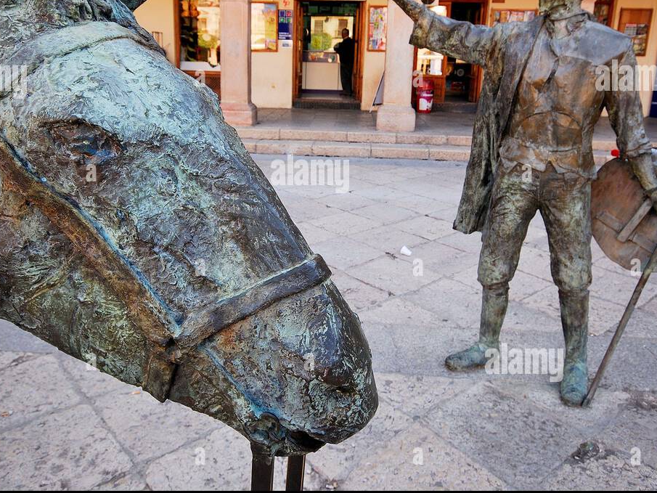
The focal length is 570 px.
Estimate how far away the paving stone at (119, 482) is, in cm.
242.0
